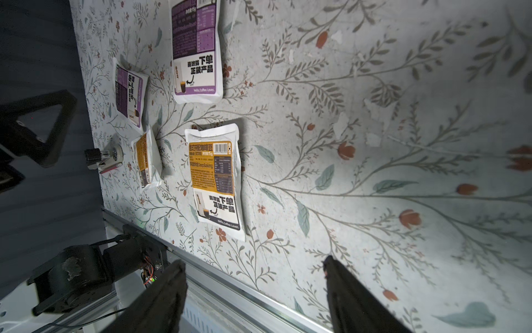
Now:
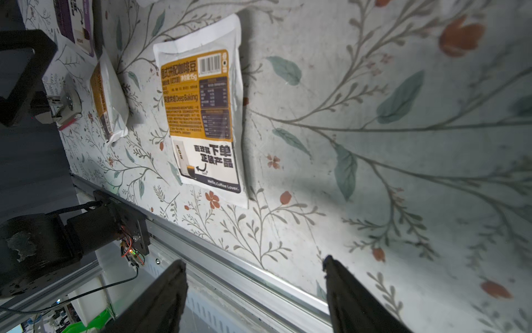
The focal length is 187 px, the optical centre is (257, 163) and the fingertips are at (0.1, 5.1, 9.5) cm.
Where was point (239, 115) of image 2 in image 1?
[238, 178]
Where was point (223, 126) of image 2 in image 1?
[228, 185]
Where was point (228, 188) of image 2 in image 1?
[231, 226]
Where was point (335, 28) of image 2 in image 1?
[289, 136]
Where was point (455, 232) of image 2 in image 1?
[364, 258]
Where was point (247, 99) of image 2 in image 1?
[243, 168]
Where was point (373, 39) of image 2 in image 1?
[308, 145]
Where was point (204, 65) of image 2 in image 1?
[217, 148]
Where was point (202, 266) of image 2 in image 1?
[211, 290]
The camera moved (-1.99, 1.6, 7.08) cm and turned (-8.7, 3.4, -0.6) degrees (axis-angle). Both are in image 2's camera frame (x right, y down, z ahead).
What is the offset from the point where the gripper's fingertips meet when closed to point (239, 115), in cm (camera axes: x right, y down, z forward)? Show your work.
Match in image 1: (238, 178)
Lens distortion: small, but non-square pixels can throw off triangulation
Estimated depth ≈ 13.3 cm
Right of the camera ≈ -1.3 cm
Down from the camera ≈ -3.2 cm
Offset = (right, down, depth) - fingertips = (-1.3, -3.2, 13.3) - (0.1, 5.1, 9.5) = (-1.4, -8.3, 3.8) cm
Would closing now pinch that exact spot? no
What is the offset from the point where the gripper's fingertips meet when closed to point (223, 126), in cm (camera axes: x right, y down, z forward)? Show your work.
Match in image 1: (228, 185)
Lens distortion: small, but non-square pixels can throw off triangulation
Estimated depth ≈ 13.4 cm
Right of the camera ≈ -2.4 cm
Down from the camera ≈ -2.5 cm
Offset = (right, down, depth) - fingertips = (-2.4, -2.5, 13.4) - (0.1, 5.1, 9.5) = (-2.5, -7.6, 3.9) cm
Would closing now pinch that exact spot? no
